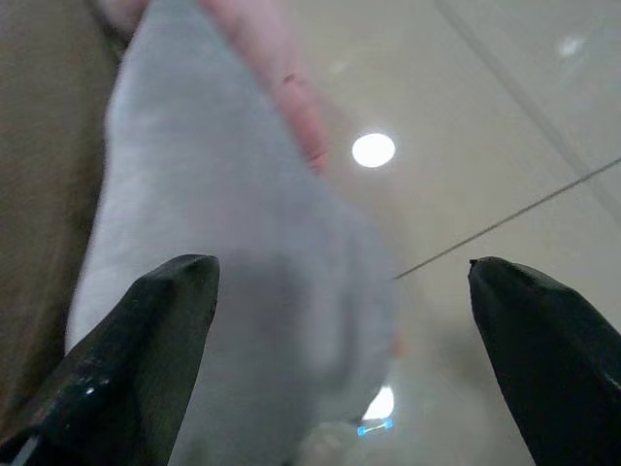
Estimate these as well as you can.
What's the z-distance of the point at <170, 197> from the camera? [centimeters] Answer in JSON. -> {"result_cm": 17.1}
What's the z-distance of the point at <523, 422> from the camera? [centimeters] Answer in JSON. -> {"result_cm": 7.9}
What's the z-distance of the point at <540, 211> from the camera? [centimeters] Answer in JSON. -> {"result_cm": 54.7}
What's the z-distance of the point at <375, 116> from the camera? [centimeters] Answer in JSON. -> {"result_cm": 60.1}
